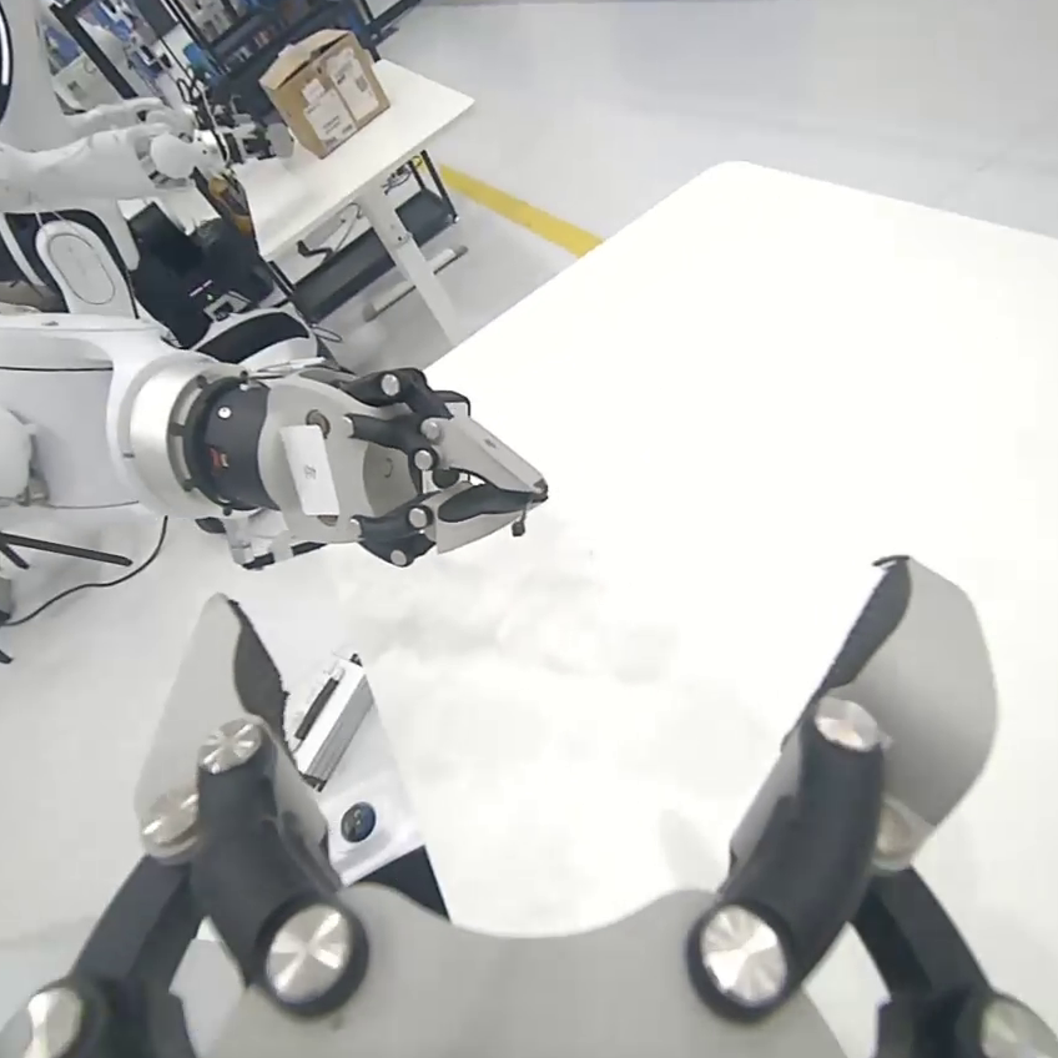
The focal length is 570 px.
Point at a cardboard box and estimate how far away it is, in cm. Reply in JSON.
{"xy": [323, 85], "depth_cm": 133.8}
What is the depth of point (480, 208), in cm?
223.4
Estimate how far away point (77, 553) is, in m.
2.028
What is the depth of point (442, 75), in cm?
317.0
